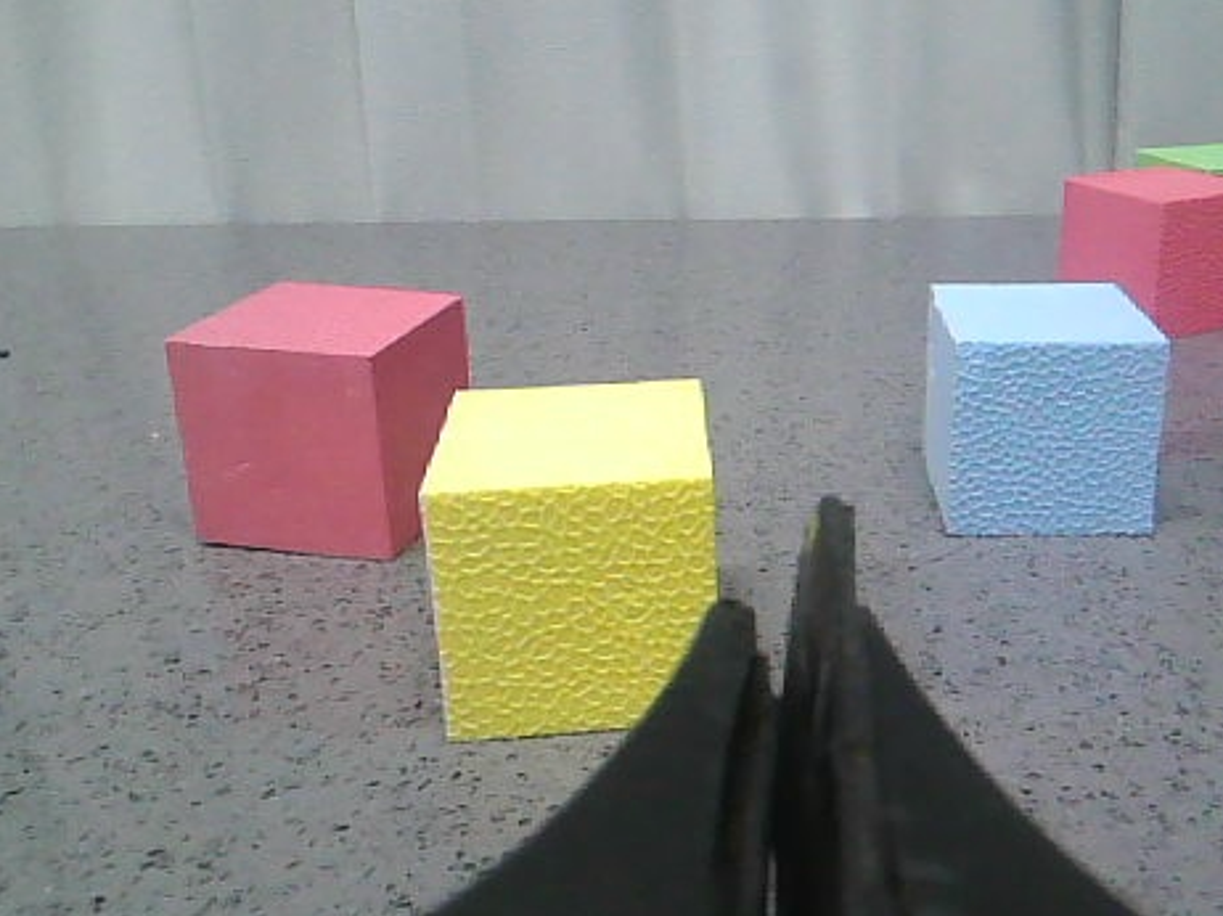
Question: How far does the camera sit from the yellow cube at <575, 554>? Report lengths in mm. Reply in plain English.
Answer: The yellow cube at <575, 554> has a depth from the camera of 271 millimetres.

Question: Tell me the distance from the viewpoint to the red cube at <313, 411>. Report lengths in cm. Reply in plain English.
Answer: The camera is separated from the red cube at <313, 411> by 35.0 centimetres.

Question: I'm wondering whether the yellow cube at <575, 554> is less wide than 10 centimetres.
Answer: yes

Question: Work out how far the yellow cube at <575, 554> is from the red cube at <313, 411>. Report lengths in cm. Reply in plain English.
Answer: Straight-line distance, the yellow cube at <575, 554> to the red cube at <313, 411>: 11.9 centimetres.

